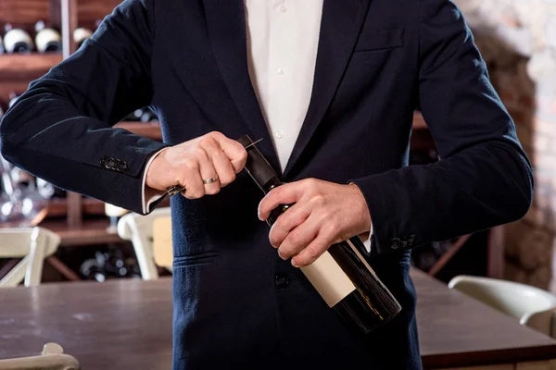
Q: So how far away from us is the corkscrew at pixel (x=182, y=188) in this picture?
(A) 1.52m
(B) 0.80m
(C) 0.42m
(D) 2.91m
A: (A) 1.52m
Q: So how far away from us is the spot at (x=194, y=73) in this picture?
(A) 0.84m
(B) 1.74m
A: (B) 1.74m
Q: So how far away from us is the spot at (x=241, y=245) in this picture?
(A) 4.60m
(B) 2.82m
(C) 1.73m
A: (C) 1.73m
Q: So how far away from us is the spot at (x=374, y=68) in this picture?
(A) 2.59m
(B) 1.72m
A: (B) 1.72m
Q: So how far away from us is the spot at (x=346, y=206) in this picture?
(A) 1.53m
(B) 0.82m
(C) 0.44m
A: (A) 1.53m
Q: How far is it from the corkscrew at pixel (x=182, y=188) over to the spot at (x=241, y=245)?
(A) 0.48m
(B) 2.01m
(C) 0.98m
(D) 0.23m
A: (D) 0.23m
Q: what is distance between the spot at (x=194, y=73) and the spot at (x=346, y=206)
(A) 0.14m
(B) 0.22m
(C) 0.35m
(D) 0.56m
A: (C) 0.35m
